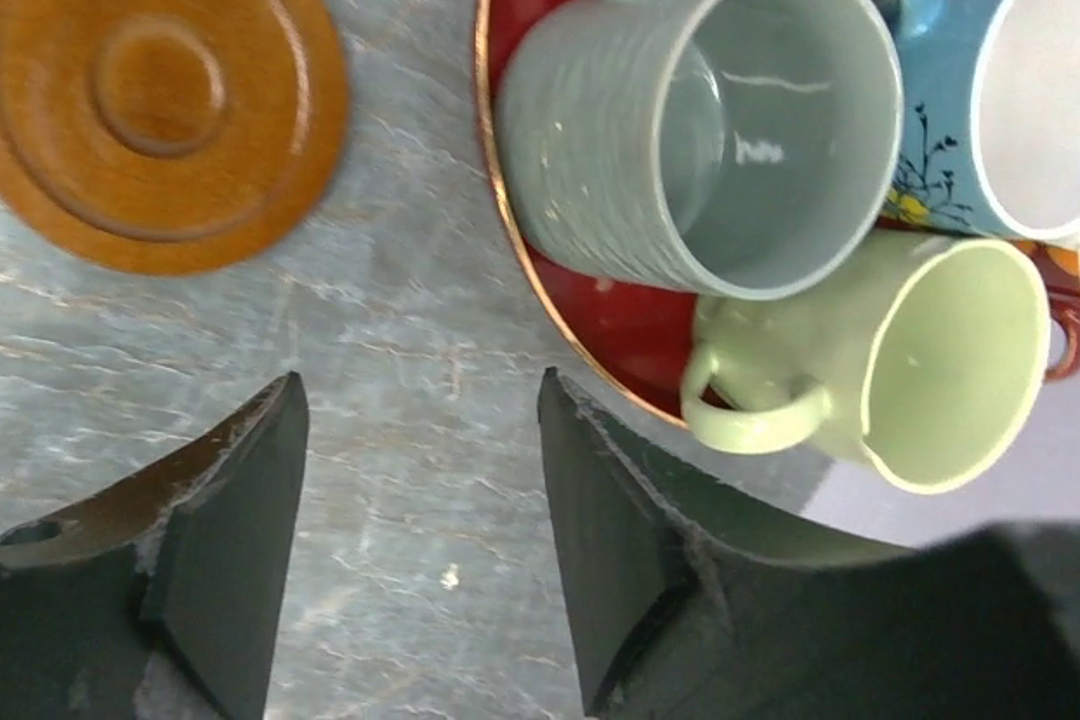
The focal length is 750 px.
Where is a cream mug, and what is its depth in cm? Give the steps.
Location: (947, 320)
Edges: (846, 458), (893, 231)
Span in the image = sqrt((893 - 846)^2 + (458 - 231)^2) = 232 px
Physical span: about 7.5 cm
Depth = focal length * physical span / span in the image = 750 * 7.5 / 232 = 24.2 cm
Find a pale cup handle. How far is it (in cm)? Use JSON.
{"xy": [738, 432], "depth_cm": 23.4}
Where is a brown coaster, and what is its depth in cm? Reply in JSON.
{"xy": [150, 73], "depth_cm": 21.9}
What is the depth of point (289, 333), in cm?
25.5
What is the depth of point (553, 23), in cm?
24.4
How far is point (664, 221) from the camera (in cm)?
19.4
